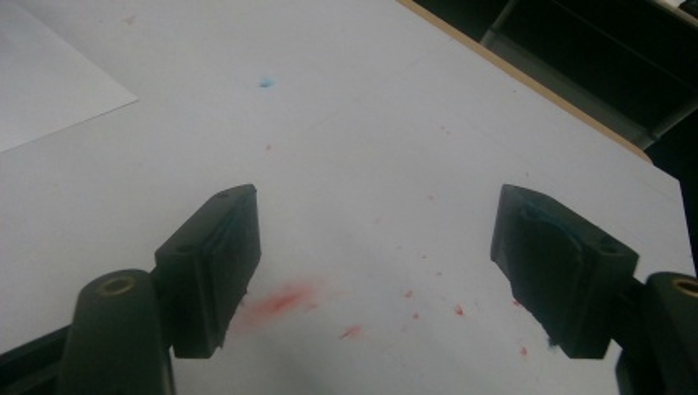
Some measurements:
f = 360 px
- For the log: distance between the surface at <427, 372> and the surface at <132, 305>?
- 13 centimeters
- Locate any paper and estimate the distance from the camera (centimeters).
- <48, 73>, 18 centimeters
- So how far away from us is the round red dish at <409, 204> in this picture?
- I can't spot any round red dish.
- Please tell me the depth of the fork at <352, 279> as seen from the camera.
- There isn't a fork in this view.
